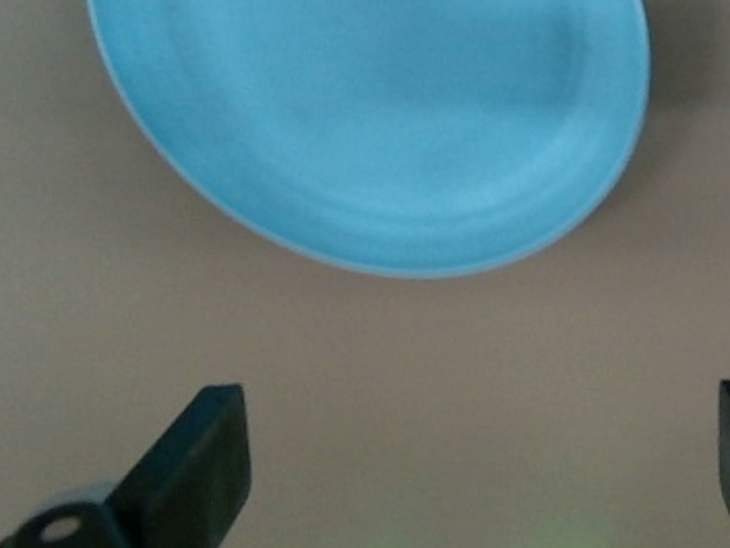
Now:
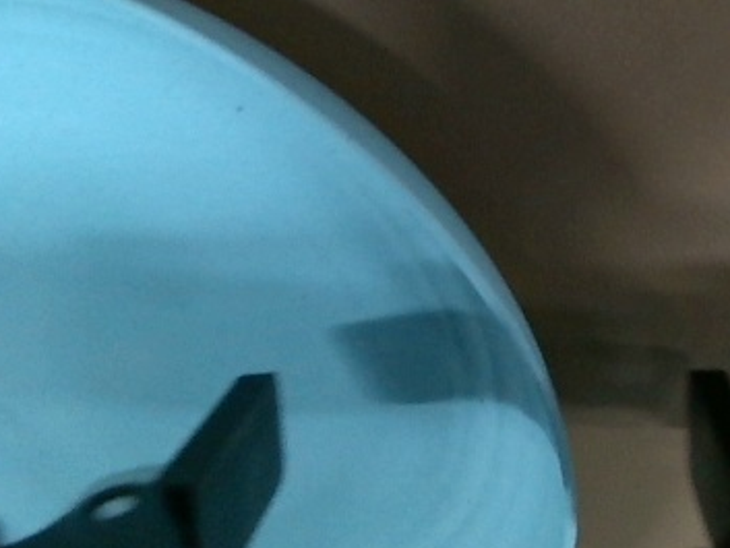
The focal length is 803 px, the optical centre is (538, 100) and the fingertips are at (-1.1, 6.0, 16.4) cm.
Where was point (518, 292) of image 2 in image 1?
[645, 1]
